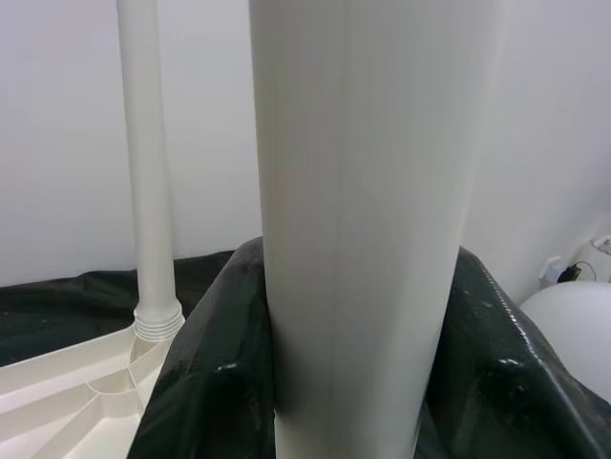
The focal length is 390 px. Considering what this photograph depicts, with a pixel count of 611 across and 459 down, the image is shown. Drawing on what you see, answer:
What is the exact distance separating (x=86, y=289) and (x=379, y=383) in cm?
51.6

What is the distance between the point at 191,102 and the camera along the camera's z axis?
464 mm

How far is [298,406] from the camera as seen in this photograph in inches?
2.77

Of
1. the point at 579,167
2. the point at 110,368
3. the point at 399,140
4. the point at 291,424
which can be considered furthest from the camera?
the point at 579,167

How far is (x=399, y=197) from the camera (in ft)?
0.176

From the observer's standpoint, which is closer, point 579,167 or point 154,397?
point 154,397

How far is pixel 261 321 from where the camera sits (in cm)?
6.2

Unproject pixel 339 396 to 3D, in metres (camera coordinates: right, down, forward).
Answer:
(0.005, 0.028, 0.065)

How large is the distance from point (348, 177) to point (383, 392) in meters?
0.036

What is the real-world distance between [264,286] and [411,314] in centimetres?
2.5

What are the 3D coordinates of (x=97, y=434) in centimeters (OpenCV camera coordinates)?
(-18.8, 18.6, 34.4)

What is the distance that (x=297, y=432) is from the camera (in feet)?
0.248

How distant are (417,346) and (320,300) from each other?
18 millimetres

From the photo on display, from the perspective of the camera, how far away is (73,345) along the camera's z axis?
1.329 ft

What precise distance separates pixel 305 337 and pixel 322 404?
0.046 feet

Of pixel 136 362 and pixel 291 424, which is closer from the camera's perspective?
pixel 291 424

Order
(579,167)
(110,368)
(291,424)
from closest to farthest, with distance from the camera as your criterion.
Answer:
(291,424) → (110,368) → (579,167)

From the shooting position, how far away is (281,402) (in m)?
0.073

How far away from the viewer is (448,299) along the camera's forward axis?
65 millimetres

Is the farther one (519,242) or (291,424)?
(519,242)

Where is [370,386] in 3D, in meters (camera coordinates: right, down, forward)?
(0.010, 0.026, 0.063)

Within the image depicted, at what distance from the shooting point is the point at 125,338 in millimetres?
424

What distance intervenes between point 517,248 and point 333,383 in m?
0.916
